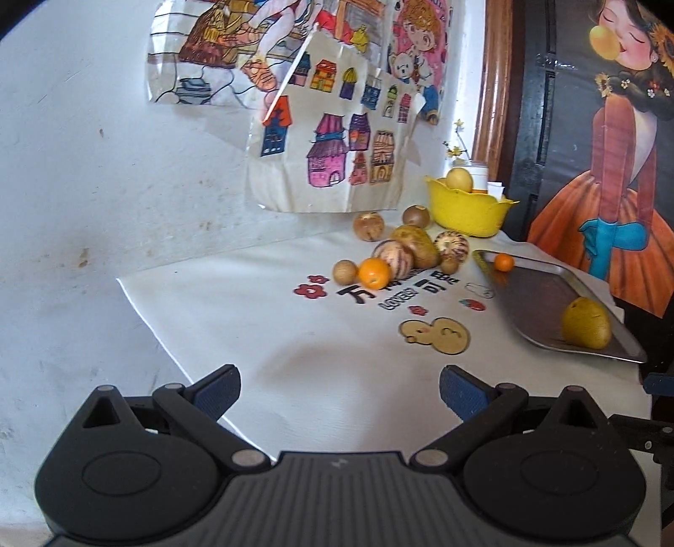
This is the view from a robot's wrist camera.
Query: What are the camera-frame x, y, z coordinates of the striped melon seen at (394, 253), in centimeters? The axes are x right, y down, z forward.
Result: (5.9, -4.3, 33.5)
